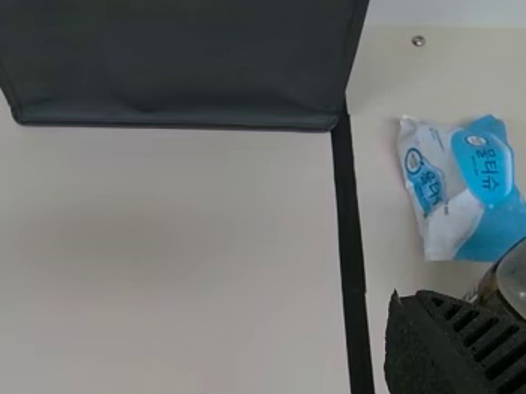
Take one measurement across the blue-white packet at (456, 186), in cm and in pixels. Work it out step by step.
Real span ≈ 7.9 cm
Edge pixels: (411, 198), (513, 172)
Span in the image = √((513 - 411)² + (198 - 172)²) = 105 px
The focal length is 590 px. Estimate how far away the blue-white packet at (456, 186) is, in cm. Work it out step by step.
Distance = focal length · real span / span in the image = 590 · 7.9 / 105 = 44.4 cm
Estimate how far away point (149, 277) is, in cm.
47.6
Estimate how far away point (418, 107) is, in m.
0.55
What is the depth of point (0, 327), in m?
0.46
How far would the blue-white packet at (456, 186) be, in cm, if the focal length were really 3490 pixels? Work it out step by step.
Distance = focal length · real span / span in the image = 3490 · 7.9 / 105 = 262.6 cm
